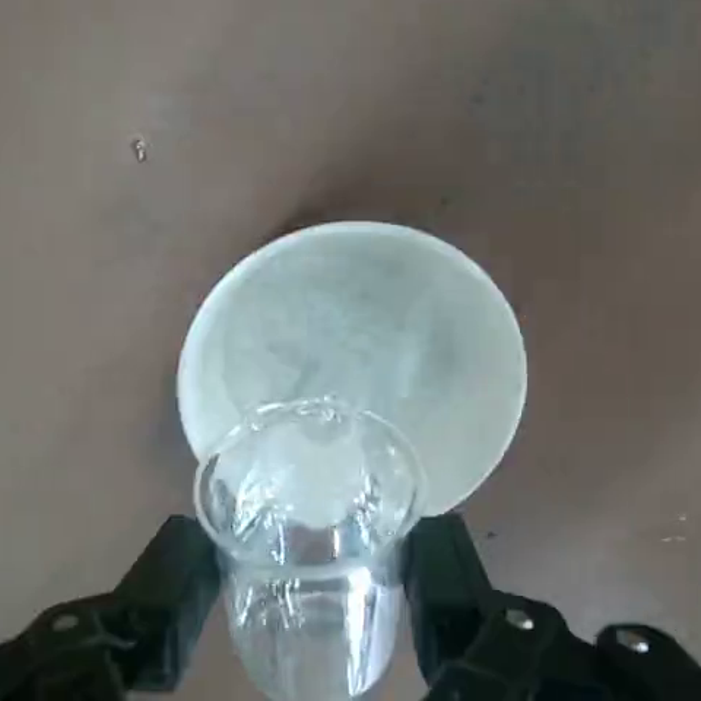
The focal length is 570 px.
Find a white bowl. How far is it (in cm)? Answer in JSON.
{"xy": [374, 314], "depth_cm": 22.2}
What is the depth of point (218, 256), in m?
0.218
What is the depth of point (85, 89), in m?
0.194
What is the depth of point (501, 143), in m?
0.212
